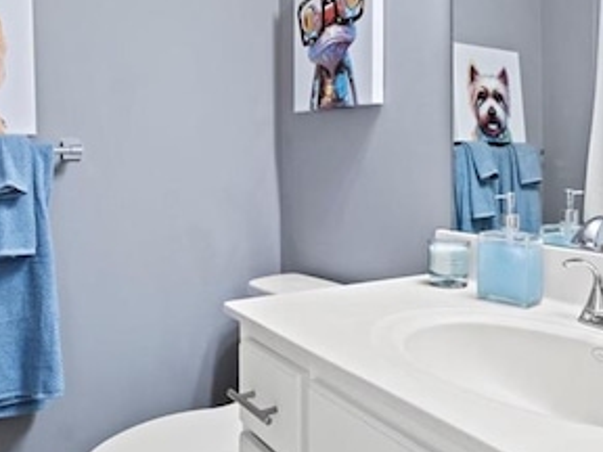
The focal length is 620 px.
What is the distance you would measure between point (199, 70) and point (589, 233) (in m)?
1.27

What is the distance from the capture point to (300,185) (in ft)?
6.54

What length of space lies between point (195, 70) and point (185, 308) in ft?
2.42

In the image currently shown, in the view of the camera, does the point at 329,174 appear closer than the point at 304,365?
No

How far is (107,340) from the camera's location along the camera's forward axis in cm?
185

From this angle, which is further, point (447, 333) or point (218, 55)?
point (218, 55)

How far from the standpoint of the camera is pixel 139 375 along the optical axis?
6.27 feet

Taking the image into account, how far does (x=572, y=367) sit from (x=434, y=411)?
1.29ft

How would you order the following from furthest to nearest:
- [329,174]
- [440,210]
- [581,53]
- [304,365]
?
[329,174] → [440,210] → [581,53] → [304,365]

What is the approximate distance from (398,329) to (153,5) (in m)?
1.29

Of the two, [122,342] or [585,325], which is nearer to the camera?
[585,325]

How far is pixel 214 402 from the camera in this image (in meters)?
2.05

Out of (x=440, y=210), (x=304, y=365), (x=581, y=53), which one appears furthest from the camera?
(x=440, y=210)

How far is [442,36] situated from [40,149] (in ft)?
3.47

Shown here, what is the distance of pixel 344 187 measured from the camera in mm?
1793

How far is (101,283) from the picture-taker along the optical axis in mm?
1820

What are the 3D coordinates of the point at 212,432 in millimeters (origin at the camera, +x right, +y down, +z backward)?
(-226, 519, -1675)

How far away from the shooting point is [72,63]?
1.71 metres

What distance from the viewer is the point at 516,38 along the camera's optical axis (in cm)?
127

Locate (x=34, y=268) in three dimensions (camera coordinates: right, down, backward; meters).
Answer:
(-0.68, 0.10, -1.63)

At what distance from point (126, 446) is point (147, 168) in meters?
0.75

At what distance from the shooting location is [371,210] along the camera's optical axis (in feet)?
5.58

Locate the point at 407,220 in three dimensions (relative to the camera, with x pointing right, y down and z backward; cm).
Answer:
(27, -2, -158)
